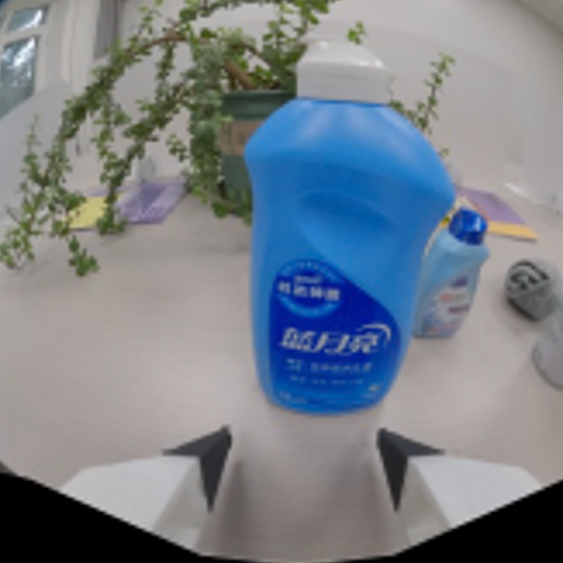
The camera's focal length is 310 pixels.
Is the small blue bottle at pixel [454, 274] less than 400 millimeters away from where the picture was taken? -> yes
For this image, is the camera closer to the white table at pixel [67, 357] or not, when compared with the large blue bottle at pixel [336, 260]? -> no
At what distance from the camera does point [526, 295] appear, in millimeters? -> 228 millimeters
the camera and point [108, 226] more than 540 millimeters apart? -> no
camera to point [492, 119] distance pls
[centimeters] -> 42.5 centimeters
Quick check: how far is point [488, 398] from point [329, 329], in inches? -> 6.1 inches
